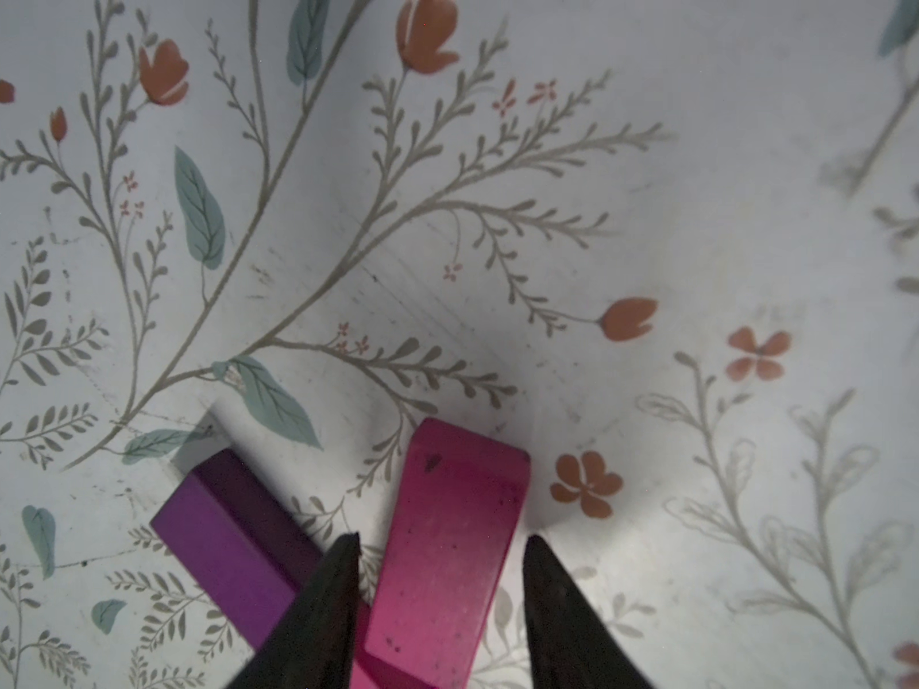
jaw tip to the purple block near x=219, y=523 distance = 6.6cm
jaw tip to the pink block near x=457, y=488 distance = 1.9cm
